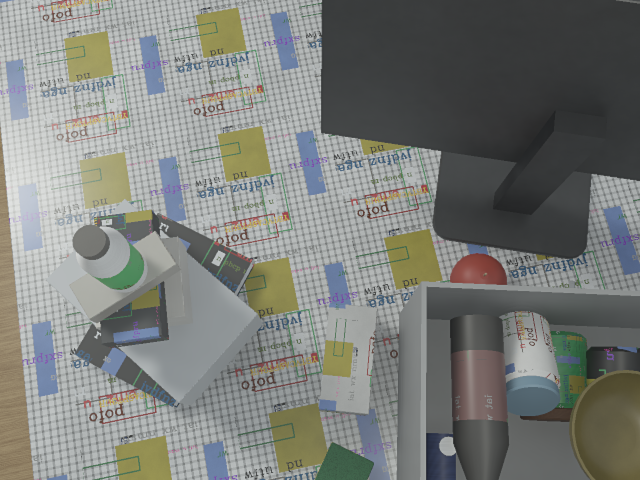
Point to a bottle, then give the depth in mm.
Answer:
[109,258], 649 mm

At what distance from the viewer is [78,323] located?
0.970 metres

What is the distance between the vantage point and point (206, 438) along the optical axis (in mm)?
930

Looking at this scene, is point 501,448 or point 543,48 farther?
point 501,448

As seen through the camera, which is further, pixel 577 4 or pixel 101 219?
pixel 101 219

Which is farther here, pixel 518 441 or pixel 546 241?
pixel 546 241

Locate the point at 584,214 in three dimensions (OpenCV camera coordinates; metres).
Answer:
(0.379, -0.037, 1.003)

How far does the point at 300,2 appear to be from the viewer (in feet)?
3.625

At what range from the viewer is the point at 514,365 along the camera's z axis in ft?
2.606

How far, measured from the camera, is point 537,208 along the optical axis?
3.192 ft

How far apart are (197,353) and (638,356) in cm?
52.4

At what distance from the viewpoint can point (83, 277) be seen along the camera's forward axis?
745 millimetres

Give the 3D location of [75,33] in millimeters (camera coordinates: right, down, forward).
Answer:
(-381, -321, 1089)

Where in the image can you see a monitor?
(493,106)

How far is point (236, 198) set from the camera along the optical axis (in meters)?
1.018

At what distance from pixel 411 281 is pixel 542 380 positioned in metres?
0.259

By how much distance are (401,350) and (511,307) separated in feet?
0.516

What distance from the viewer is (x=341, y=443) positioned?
0.928 m

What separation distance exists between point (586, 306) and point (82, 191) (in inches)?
27.76
